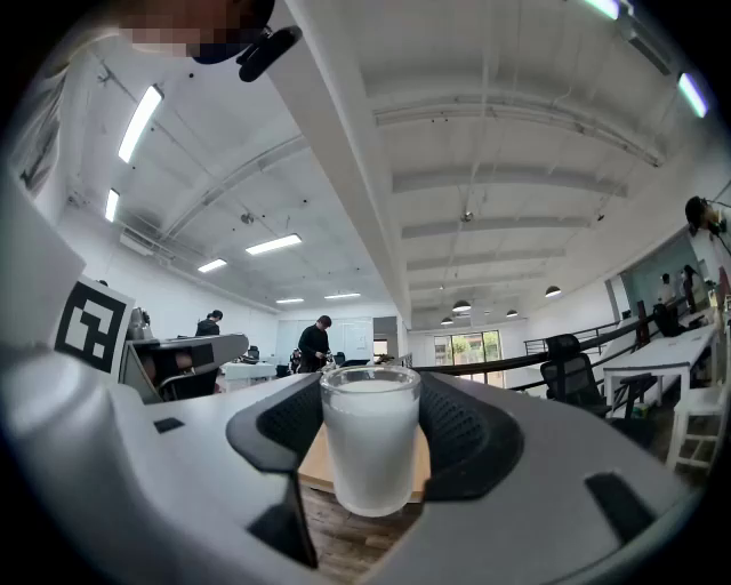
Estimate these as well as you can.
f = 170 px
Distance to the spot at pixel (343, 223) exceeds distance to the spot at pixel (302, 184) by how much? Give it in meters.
1.02 m.

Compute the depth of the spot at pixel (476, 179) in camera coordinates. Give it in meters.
2.28 m.

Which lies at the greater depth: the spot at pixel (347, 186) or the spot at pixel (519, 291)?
The spot at pixel (519, 291).

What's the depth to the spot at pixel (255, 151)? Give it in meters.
1.73 m.

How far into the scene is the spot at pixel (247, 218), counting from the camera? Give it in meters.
2.11 m.

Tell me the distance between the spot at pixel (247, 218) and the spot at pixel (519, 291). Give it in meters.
10.14 m.

